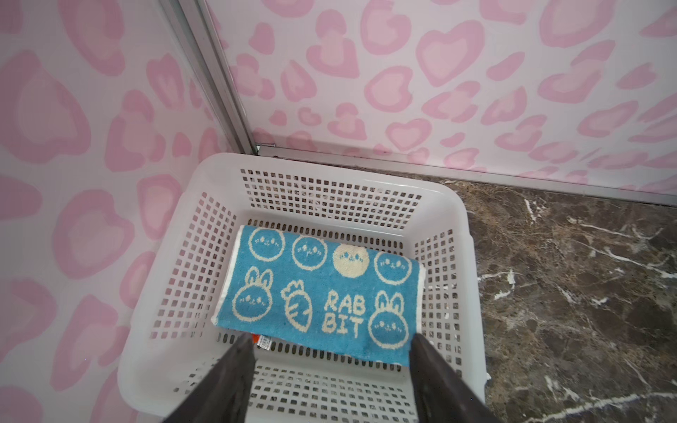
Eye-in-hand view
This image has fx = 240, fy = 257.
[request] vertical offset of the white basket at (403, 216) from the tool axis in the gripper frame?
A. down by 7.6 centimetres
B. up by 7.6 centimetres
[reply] A
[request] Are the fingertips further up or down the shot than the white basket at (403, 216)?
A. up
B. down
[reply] B
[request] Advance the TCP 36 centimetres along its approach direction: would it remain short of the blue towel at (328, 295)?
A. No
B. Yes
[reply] A
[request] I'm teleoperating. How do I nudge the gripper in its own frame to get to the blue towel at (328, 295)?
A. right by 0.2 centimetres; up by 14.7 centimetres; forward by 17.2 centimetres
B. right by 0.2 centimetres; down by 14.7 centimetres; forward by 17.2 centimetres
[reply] B
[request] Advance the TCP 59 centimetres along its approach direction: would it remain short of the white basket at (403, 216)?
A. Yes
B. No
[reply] B
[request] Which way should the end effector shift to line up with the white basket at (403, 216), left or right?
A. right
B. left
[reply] A
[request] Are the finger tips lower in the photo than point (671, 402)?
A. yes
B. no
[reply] B
